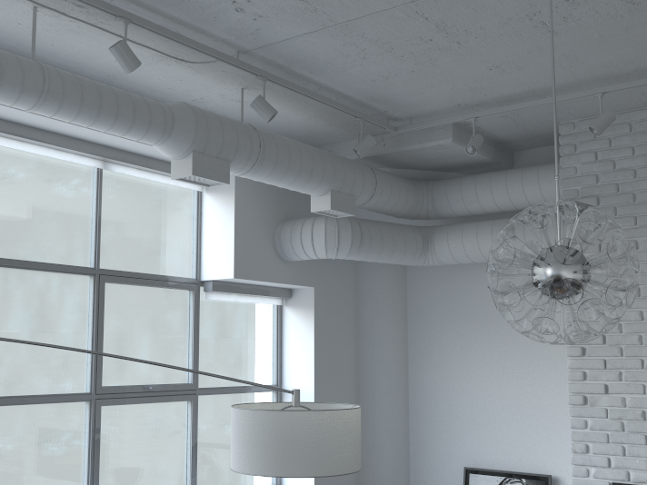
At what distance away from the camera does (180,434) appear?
83.0 feet

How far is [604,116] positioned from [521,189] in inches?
47.0

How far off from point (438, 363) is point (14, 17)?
4204mm

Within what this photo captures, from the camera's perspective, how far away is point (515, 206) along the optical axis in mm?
5915

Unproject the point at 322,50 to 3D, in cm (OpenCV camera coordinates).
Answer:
(-1, -101, 426)

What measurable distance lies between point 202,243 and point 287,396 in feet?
4.77

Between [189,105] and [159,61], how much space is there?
32 centimetres

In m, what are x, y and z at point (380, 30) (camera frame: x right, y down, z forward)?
(0.28, -1.04, 4.00)

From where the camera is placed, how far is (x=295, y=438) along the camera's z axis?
244 centimetres

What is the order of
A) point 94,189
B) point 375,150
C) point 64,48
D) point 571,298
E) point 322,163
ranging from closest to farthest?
point 571,298 → point 64,48 → point 322,163 → point 375,150 → point 94,189

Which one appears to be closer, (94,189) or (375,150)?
(375,150)

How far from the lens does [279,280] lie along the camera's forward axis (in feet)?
19.5

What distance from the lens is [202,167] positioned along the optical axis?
437cm

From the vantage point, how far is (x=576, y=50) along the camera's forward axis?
4.30m

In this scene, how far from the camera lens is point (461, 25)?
396 centimetres

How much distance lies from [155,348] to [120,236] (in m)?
3.77

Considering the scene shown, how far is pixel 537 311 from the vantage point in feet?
10.8

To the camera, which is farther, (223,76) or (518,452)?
(518,452)

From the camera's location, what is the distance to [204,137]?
4335mm

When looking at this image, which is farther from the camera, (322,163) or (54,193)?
(54,193)

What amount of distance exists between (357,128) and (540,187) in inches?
53.1

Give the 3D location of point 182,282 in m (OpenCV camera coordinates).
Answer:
(-0.98, 0.28, 5.57)

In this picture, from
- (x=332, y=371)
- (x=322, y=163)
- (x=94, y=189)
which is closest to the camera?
(x=322, y=163)
